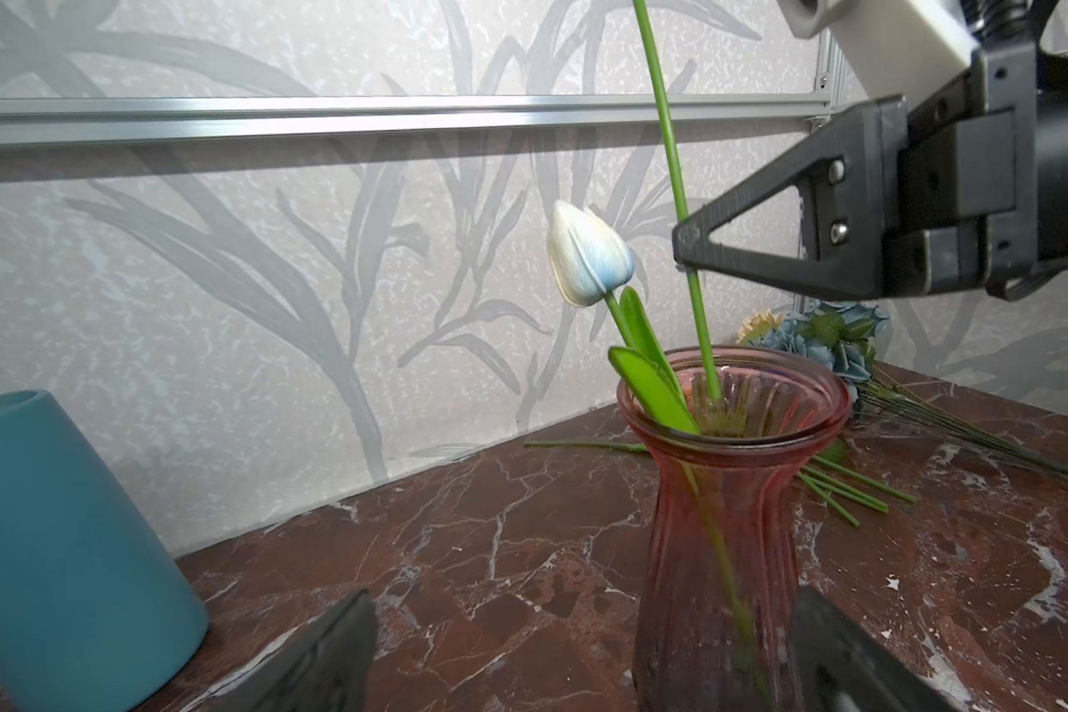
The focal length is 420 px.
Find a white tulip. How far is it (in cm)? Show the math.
Pixel: (591, 255)
Edges: (553, 207), (609, 292)
Size in the image = √((609 - 553)² + (292 - 207)²) = 102 px
Physical size ≈ 4.2 cm
Depth = focal length × physical size / size in the image = 420 × 4.2 / 102 = 17.3 cm
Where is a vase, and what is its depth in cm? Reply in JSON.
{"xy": [715, 674], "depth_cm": 21.1}
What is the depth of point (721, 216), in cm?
17.5
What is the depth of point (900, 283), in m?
0.148
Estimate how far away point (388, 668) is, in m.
0.318
